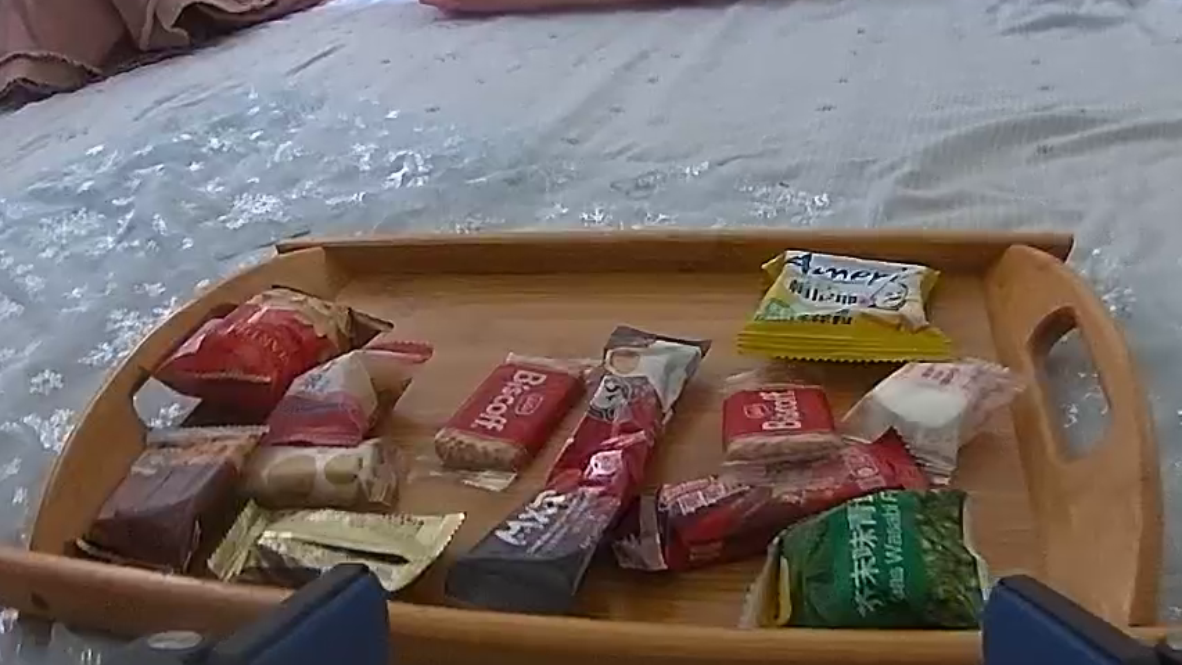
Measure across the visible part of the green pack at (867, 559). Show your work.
Physical size ≈ 5.4 cm
Opposite edges: (773, 559), (977, 559)
Size in pixels = 977 - 773 = 204 px
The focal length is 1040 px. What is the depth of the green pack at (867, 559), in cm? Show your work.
Depth = focal length · physical size / size in pixels = 1040 · 5.4 / 204 = 27.5 cm
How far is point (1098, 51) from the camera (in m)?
0.820
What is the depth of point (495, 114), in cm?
75.3
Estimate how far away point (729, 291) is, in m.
0.446
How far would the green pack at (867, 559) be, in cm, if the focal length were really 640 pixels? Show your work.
Depth = focal length · physical size / size in pixels = 640 · 5.4 / 204 = 16.9 cm
